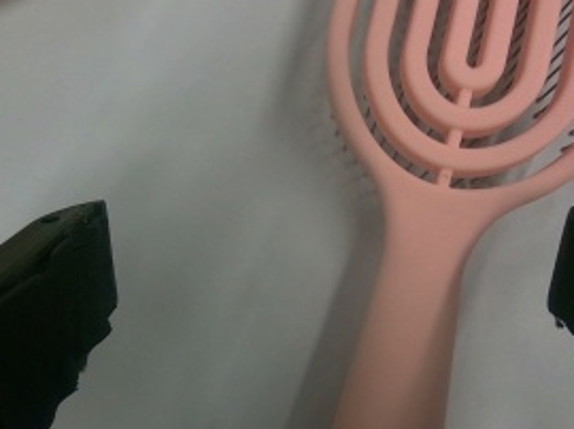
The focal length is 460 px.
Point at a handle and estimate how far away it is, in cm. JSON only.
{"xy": [390, 413], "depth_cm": 9.7}
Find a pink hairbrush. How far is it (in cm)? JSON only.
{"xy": [502, 41], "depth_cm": 10.7}
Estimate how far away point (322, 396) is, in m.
0.127
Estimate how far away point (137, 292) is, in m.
0.136
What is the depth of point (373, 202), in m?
0.135
